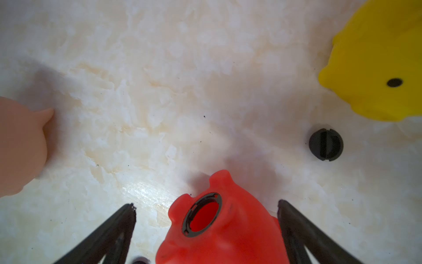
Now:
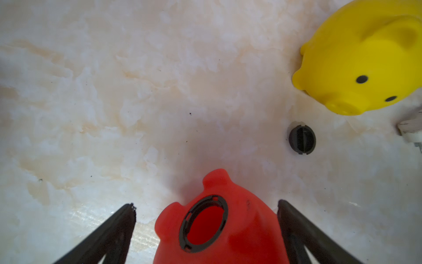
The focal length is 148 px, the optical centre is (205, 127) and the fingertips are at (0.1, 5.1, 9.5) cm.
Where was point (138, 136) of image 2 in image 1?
[161, 135]
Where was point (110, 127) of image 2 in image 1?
[140, 128]
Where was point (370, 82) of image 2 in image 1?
[405, 86]
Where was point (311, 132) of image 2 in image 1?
[338, 137]
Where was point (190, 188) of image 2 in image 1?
[202, 182]
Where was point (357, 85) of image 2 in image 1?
[389, 89]
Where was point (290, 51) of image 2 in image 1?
[318, 44]
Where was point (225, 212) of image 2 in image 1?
[218, 209]
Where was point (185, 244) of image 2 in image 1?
[185, 229]
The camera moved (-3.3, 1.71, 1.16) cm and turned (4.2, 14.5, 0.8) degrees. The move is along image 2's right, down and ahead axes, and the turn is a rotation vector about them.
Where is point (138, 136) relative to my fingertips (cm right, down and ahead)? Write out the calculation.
In image 1: (161, 135)
Lens distortion: small
Corrected for the turn = (161, 135) rotated by (-4.2, -14.5, -0.8) degrees = (116, 149)
Disparity in x = 116 - 138 = -22 px
Pixels from centre = 116 - 205 = -89 px
Depth = (focal length * move right - pixels from centre * move ahead) / disparity = (148 * (-3.3) - (-89) * 1.16) / (-22) = (-488.4 - (-103.24)) / (-22) = -385.16 / (-22) = 17.5 cm
Right of the camera = (x - centre x) * depth / focal length = (138 - 205) * 17.5 / 148 = -7.9 cm
Down from the camera = (y - centre y) * depth / focal length = (136 - 127) * 17.5 / 148 = 1.1 cm
From the fingertips = (right, down, depth) - fingertips = (-7.9, 1.1, 17.5) - (0.1, 5.1, 9.5) = (-8.0, -4.0, 8.0) cm
Between the fingers? no
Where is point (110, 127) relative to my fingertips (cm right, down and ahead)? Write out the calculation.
In image 1: (140, 128)
Lens distortion: small
Corrected for the turn = (140, 128) rotated by (-4.2, -14.5, -0.8) degrees = (88, 141)
Disparity in x = 88 - 110 = -22 px
Pixels from centre = 88 - 205 = -117 px
Depth = (focal length * move right - pixels from centre * move ahead) / disparity = (148 * (-3.3) - (-117) * 1.16) / (-22) = (-488.4 - (-135.72)) / (-22) = -352.68 / (-22) = 16.0 cm
Right of the camera = (x - centre x) * depth / focal length = (110 - 205) * 16.0 / 148 = -10.3 cm
Down from the camera = (y - centre y) * depth / focal length = (127 - 127) * 16.0 / 148 = 0.0 cm
From the fingertips = (right, down, depth) - fingertips = (-10.3, 0.0, 16.0) - (0.1, 5.1, 9.5) = (-10.4, -5.1, 6.5) cm
Between the fingers? no
